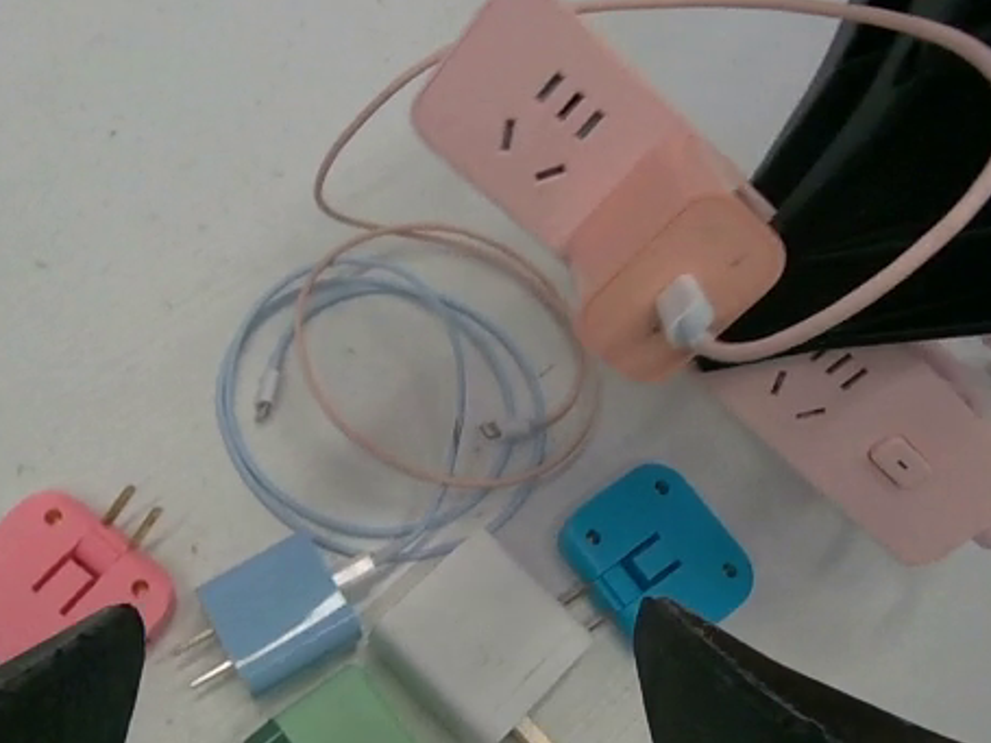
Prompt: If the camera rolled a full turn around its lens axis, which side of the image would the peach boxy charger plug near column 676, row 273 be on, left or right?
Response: right

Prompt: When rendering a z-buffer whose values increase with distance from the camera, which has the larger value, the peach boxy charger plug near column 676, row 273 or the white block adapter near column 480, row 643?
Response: the white block adapter

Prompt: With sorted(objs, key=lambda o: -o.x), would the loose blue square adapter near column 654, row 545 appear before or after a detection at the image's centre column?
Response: before

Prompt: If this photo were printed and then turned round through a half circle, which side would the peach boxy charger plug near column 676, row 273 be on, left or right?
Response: left

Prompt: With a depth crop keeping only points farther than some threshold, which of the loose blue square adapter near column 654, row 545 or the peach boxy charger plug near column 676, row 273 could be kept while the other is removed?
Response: the loose blue square adapter

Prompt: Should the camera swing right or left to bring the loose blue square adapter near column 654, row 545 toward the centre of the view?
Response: right

